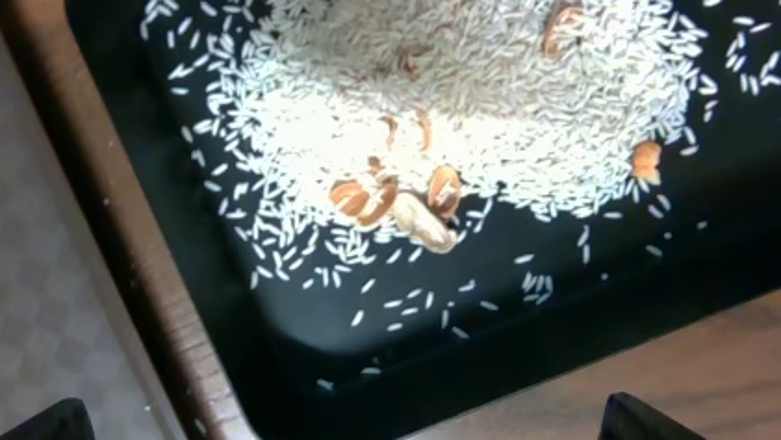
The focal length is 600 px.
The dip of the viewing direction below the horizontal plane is 83°.
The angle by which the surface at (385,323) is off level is 1°.
